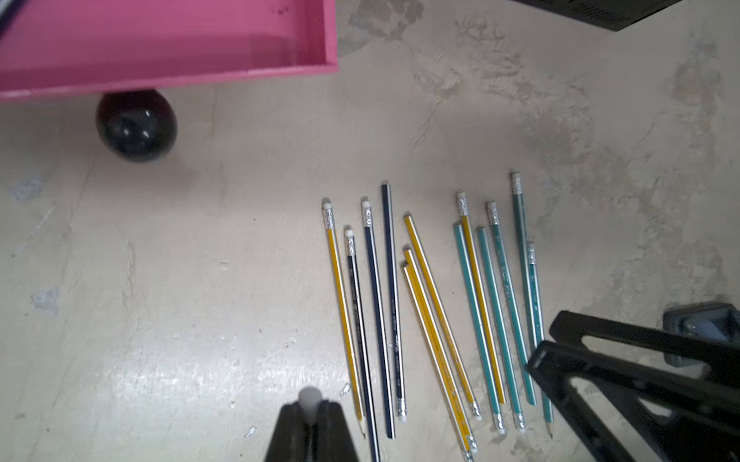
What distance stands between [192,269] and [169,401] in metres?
0.09

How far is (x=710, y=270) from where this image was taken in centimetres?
45.4

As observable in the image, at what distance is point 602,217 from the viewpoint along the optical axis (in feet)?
1.25

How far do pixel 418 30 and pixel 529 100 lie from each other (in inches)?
4.91

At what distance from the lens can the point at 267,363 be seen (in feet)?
0.80

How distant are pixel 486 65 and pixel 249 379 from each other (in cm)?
31.8

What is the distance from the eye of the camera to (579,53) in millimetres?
365

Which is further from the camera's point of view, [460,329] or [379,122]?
[460,329]

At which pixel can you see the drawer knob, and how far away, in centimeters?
(137, 126), 11.7 centimeters

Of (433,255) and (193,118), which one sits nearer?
(193,118)

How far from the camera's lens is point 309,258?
0.26 metres

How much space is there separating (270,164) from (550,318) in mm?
298

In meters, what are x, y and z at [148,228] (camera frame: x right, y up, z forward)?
(-0.152, 0.001, 0.207)

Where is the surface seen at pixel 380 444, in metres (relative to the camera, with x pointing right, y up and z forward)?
(0.006, -0.167, 0.284)

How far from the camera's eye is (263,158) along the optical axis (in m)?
0.24

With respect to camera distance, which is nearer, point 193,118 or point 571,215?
point 193,118

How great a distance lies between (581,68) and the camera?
0.37 metres

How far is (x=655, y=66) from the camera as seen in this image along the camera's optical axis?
1.341 feet
